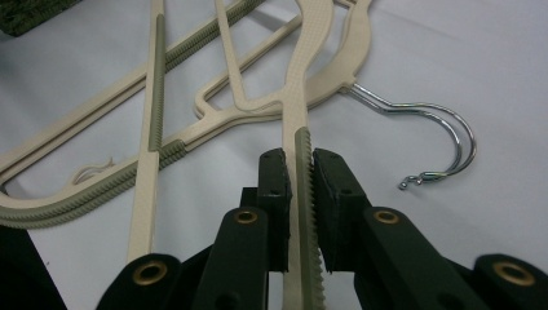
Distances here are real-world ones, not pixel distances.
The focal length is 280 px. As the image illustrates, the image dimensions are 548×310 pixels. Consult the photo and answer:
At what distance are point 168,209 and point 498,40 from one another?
0.786 feet

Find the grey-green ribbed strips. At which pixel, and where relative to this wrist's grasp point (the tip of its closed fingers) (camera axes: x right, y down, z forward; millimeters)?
[304,194], offset (1, 6, -20)

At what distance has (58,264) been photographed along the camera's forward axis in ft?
0.496

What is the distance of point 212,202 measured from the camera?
0.157 m

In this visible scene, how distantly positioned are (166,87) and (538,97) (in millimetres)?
239

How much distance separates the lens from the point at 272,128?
177 mm

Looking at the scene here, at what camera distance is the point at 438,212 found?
0.456 ft

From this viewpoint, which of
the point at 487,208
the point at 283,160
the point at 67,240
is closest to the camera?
the point at 283,160

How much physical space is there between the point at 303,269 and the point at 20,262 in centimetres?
17.0

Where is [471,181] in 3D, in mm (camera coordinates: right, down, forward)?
(102, 14, 145)

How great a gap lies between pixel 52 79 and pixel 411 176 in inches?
10.90

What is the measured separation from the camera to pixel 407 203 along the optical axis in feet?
0.470

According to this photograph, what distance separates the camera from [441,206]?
5.53 inches

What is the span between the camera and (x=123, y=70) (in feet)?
0.732

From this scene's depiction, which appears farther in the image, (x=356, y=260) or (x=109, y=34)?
(x=109, y=34)

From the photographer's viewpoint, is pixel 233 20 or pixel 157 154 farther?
pixel 233 20

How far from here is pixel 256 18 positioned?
233 mm

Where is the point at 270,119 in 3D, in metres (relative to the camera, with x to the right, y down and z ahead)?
(-0.002, -0.022, 0.178)
